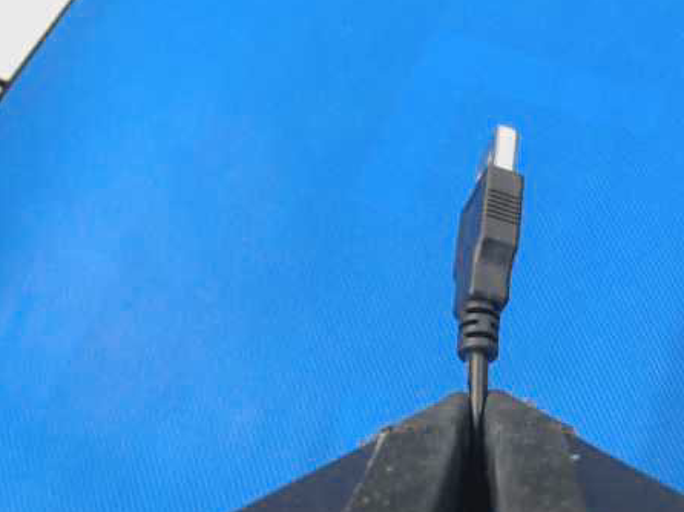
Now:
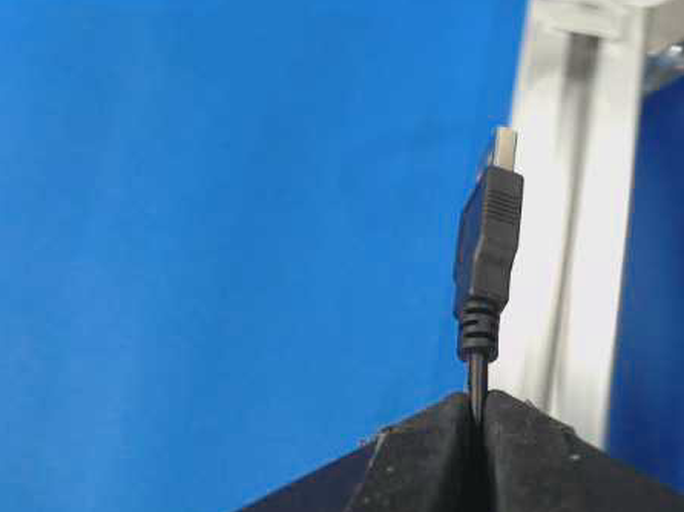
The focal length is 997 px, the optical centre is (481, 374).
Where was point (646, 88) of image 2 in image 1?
out of view
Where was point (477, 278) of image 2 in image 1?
moved
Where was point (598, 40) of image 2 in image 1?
out of view
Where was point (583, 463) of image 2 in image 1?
on the gripper
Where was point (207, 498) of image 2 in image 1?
out of view
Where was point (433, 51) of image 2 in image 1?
out of view
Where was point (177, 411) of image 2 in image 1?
out of view
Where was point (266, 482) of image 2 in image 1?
out of view
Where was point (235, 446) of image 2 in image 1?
out of view
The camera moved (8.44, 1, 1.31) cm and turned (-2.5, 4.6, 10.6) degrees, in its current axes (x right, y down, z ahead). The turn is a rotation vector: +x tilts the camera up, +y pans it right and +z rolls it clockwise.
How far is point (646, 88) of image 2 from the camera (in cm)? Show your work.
In image 1: out of view, so can't triangulate
Estimated depth: about 25.5 cm
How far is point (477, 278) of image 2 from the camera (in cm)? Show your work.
In image 1: it moved, so can't triangulate
Estimated depth: about 14.2 cm
